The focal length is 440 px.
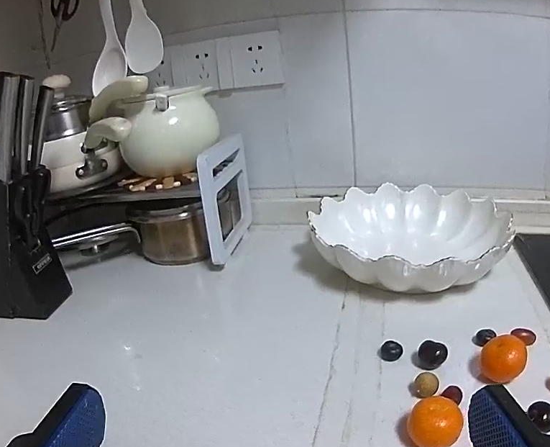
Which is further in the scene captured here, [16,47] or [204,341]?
[16,47]

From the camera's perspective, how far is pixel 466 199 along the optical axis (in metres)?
0.648

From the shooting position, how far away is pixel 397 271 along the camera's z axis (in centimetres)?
47.0

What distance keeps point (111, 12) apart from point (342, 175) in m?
0.473

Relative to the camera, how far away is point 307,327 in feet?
1.588

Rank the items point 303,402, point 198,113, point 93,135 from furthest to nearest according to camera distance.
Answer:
point 198,113, point 93,135, point 303,402

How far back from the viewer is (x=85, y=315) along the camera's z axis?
21.69 inches

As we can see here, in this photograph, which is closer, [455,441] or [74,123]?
[455,441]

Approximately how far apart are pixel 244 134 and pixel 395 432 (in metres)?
0.563

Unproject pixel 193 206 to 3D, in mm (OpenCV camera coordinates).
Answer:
(-117, -25, 629)

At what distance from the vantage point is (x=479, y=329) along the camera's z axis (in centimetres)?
43.8

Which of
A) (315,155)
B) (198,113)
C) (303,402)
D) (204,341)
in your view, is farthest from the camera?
(315,155)

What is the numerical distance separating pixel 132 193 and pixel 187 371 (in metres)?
0.290

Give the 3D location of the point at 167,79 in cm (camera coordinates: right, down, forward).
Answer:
(-19.1, -25.7, 74.1)

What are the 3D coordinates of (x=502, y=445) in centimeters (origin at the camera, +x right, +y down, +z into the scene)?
(5.1, 4.9, 8.1)

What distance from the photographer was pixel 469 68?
0.628 metres

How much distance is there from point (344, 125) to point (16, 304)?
1.894 ft

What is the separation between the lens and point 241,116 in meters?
0.746

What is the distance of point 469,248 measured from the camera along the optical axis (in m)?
0.595

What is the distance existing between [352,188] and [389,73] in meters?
0.197

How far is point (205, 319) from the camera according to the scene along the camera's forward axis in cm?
52.0

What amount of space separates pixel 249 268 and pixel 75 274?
0.969 ft

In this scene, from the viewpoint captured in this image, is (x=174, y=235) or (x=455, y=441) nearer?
(x=455, y=441)
